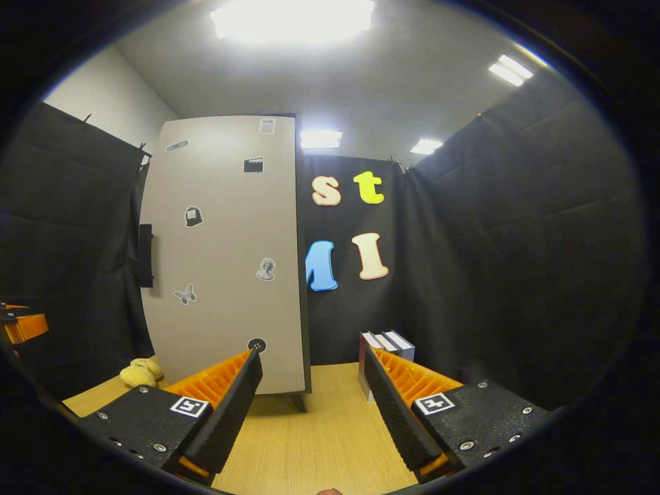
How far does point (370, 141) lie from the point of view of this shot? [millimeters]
3003
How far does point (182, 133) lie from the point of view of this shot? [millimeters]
342
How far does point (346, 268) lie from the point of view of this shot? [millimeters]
1115
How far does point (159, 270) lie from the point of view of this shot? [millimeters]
314
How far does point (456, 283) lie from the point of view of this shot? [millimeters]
842
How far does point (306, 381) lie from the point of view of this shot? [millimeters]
393
